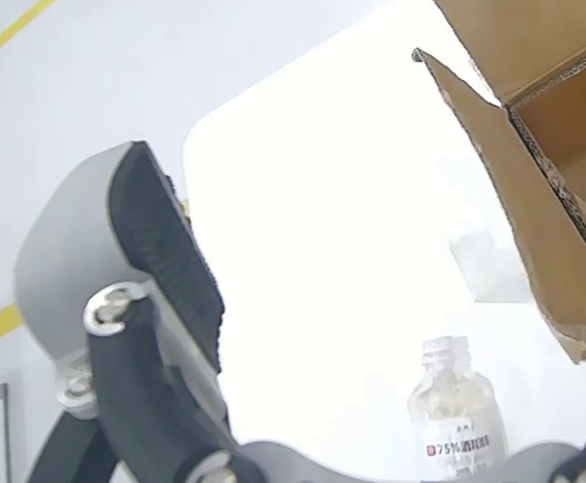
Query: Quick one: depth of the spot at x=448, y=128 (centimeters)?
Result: 49.9 centimeters
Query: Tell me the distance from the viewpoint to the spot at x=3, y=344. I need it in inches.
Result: 79.4 inches
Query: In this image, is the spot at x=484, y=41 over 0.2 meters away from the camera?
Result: yes
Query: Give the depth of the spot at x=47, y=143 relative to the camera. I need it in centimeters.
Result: 215.6 centimeters
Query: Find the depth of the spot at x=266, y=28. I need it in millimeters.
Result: 1595 millimeters
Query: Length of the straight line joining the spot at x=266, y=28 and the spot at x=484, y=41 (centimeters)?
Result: 144.2 centimeters
